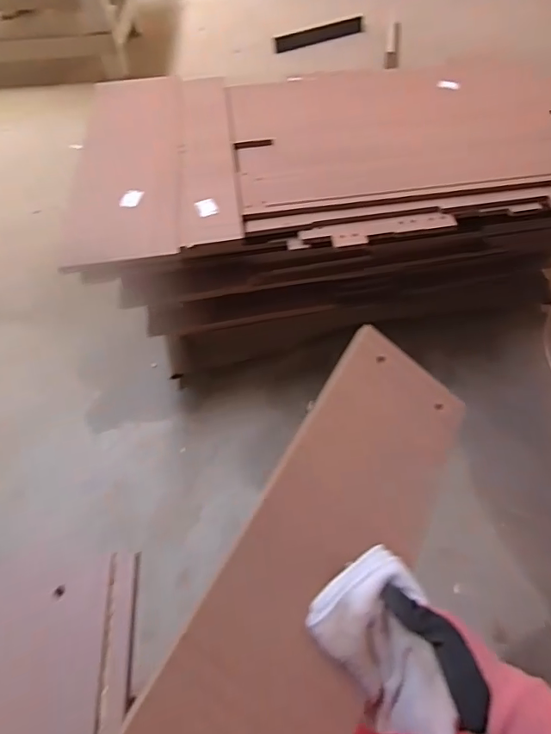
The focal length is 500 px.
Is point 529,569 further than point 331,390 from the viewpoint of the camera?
Yes

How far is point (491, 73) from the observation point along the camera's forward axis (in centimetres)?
172.6

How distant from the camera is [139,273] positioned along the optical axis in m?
1.240

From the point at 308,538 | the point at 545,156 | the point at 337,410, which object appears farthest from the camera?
the point at 545,156

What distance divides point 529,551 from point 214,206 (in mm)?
1308

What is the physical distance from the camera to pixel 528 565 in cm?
144.4

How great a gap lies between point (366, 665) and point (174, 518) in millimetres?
1043

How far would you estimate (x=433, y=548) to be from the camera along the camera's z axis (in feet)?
4.260

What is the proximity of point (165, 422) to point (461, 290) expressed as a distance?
3.419 ft

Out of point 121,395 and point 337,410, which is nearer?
point 337,410

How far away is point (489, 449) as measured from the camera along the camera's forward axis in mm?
1522

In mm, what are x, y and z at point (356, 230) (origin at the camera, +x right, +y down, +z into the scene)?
(211, -357, 1258)

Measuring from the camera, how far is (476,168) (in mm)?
1390

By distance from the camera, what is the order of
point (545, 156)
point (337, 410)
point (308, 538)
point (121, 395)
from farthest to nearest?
point (121, 395) → point (545, 156) → point (337, 410) → point (308, 538)

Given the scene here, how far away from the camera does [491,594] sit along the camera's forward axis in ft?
4.140

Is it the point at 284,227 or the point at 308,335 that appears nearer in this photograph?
the point at 284,227

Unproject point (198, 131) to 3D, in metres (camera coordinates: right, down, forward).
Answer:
(-0.231, -0.708, 1.451)

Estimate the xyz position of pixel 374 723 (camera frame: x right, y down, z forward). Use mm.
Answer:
(90, 318, 468)

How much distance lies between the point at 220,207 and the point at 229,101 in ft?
1.866

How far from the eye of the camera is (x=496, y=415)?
151.2 centimetres

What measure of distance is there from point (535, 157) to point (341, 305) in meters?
0.721

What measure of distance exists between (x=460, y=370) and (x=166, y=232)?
1133 millimetres

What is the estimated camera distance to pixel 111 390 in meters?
1.632
